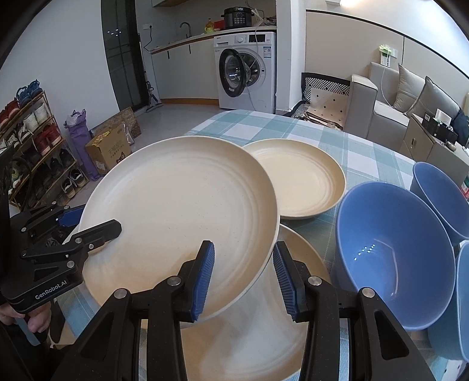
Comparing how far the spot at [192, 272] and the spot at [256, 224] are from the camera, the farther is the spot at [256, 224].
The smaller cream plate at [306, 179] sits 29.3 centimeters from the camera.
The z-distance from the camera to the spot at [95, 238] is 12.5 centimeters.
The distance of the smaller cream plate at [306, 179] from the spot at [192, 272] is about 26.0 centimeters.
